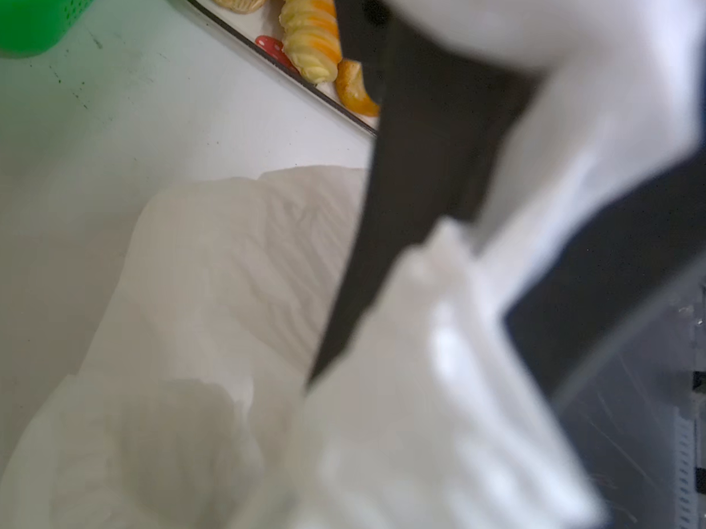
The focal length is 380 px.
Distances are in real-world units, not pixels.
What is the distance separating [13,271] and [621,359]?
2.204 feet

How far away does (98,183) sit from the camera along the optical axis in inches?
10.37

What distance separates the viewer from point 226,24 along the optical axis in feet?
1.087

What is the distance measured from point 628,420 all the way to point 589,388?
0.250 ft

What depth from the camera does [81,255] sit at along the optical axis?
0.817ft

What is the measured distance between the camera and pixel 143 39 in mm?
303

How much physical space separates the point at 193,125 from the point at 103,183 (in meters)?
0.090

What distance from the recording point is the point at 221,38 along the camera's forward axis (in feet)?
1.126

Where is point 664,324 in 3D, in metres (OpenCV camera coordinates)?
(0.435, 0.079, 0.636)

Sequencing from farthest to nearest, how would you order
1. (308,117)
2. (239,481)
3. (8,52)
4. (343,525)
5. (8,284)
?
1. (308,117)
2. (8,52)
3. (8,284)
4. (239,481)
5. (343,525)

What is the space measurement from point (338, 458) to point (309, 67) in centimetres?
38.0

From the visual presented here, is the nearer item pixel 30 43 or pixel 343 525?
pixel 343 525

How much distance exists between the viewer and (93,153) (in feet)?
0.872

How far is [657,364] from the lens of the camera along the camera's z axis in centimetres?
60.6

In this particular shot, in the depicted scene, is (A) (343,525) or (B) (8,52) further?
(B) (8,52)

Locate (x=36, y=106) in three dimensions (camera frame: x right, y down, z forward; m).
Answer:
(-0.238, -0.112, 0.250)

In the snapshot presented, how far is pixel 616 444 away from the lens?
0.523m

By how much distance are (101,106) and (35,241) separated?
11.3 cm

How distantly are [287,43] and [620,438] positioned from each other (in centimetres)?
57.2

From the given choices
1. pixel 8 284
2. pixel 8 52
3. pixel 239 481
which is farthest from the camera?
pixel 8 52

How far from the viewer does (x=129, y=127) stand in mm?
284

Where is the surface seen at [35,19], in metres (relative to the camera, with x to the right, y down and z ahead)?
(-0.202, -0.147, 0.210)

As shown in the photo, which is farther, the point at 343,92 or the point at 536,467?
the point at 343,92
